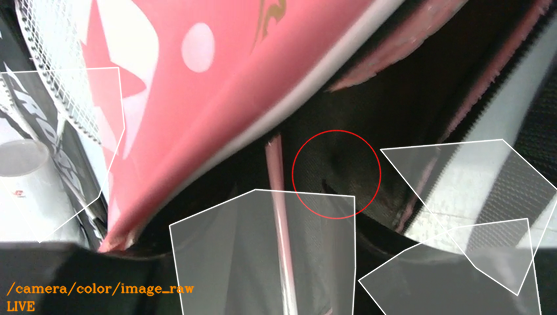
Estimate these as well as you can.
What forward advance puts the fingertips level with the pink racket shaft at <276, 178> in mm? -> Approximately 29 millimetres.
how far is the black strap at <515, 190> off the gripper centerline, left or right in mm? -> 100 millimetres to the right.
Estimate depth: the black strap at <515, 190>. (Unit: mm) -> Approximately 118 millimetres.
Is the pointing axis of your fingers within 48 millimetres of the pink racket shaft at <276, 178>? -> Yes.
